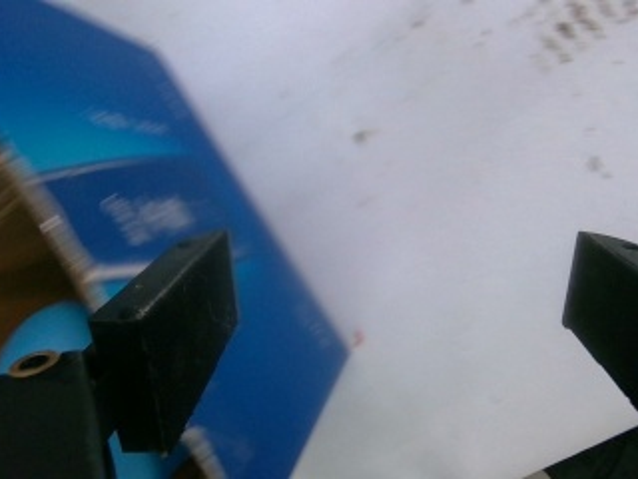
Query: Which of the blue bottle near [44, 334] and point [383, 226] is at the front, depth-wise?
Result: blue bottle near [44, 334]
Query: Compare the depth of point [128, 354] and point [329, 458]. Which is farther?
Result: point [329, 458]
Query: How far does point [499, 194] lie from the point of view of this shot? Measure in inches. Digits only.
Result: 10.3
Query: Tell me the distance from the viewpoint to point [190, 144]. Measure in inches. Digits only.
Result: 10.4
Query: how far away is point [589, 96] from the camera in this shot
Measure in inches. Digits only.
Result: 9.5
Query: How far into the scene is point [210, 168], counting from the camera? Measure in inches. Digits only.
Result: 10.7
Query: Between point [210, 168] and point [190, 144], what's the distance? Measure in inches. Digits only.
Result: 0.7
